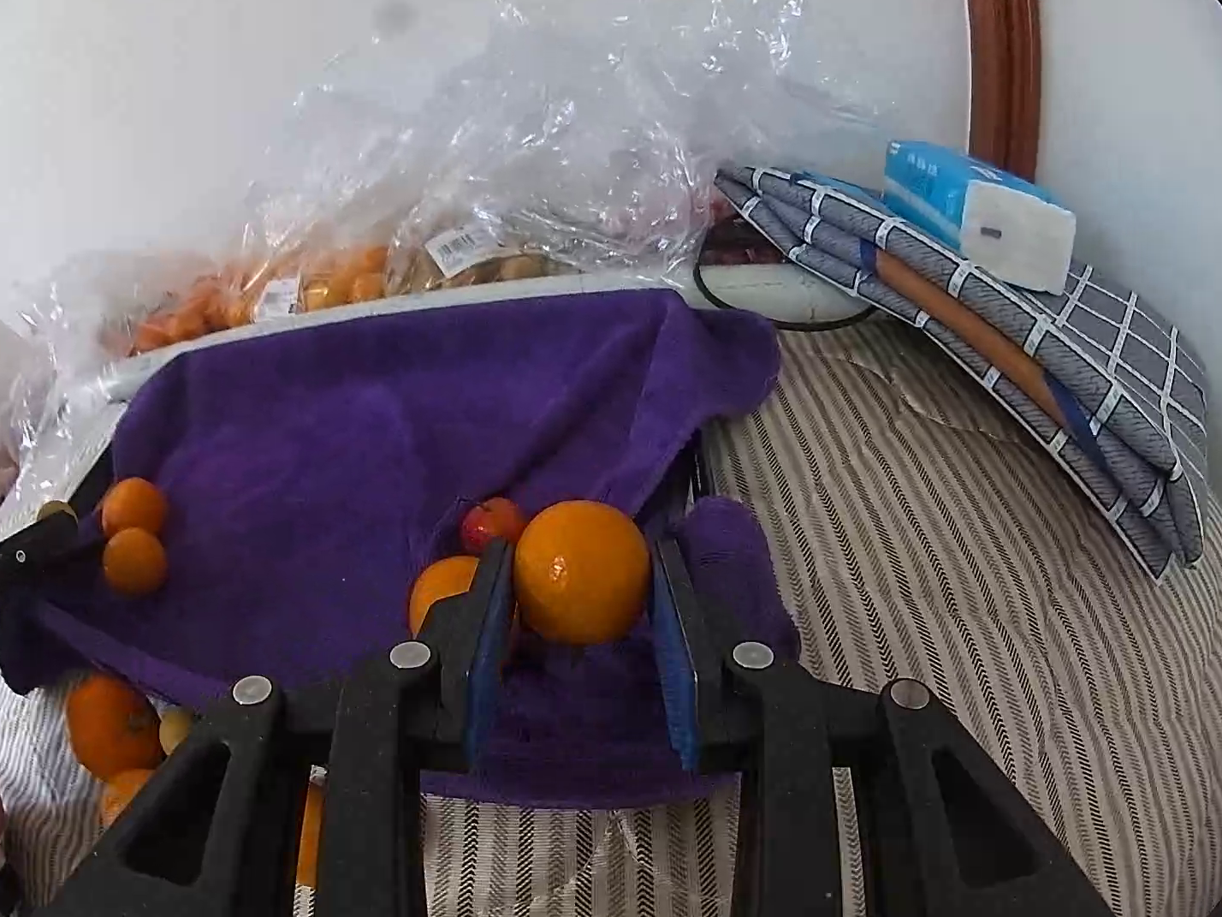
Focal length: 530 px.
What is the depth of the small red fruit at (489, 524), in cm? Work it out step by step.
True size: about 2.3 cm
Endpoints: (459, 535), (523, 514)
Size in pixels = sqrt((523 - 459)^2 + (535 - 514)^2) = 67 px
Depth = focal length * true size / size in pixels = 530 * 2.3 / 67 = 18.2 cm
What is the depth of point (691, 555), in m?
0.141
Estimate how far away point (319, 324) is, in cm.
27.1
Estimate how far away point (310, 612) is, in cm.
16.6
